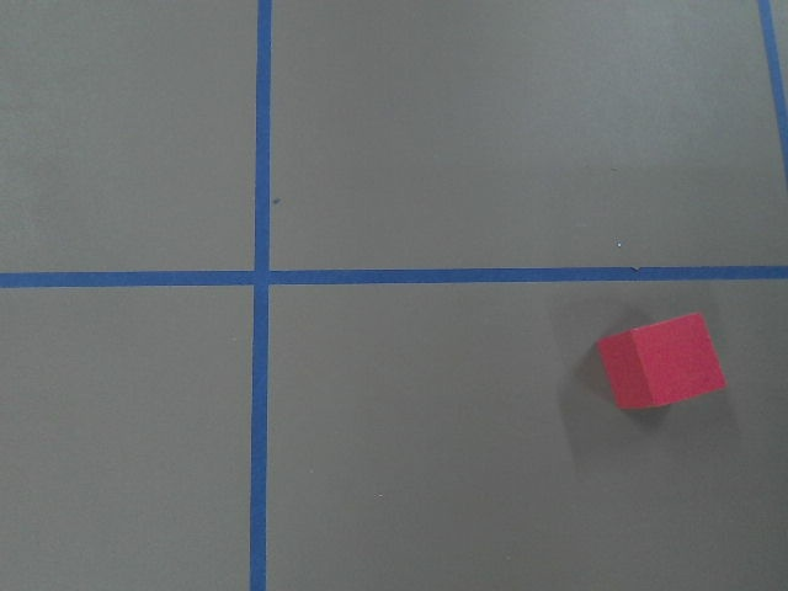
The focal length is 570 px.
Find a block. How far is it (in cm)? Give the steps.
Location: (660, 363)
Edge pixels: (608, 379), (713, 347)
Size in pixels = √((713 - 608)² + (379 - 347)²) = 110 px
Actual size ≈ 6.9 cm
Distance = focal length · actual size / size in pixels = 570 · 6.9 / 110 = 35.8 cm
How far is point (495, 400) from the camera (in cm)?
39.2
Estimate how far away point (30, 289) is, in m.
0.381
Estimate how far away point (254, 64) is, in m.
0.421
